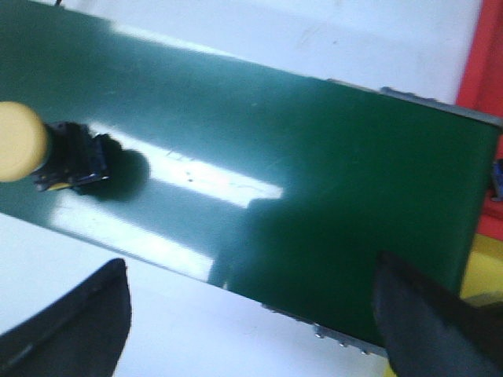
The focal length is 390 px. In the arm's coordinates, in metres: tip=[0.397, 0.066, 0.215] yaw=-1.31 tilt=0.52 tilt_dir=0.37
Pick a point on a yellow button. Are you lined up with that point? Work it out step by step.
Yellow button: pixel (23, 133)
Spot straight below the gripper: (271, 262)
Gap right in the picture: about -0.097 m
Gap up in the picture: about 0.059 m
Picture right, in the arm's axes = (cos(yaw), sin(yaw)) = (cos(-1.31), sin(-1.31)) = (0.258, -0.966)
Picture up, in the arm's axes = (-sin(yaw), cos(yaw)) = (0.966, 0.258)
Move = gap right * picture right + gap up * picture up = -0.097 * (0.258, -0.966) + 0.059 * (0.966, 0.258) = (0.032, 0.109) m
Target = tip + move = (0.397, 0.066) + (0.032, 0.109) = (0.429, 0.175) m
Length of the move = sqrt(0.032^2 + 0.109^2) = 0.114 m
Lined up (within 0.02 m)? 0.114 >= 0.02, so no
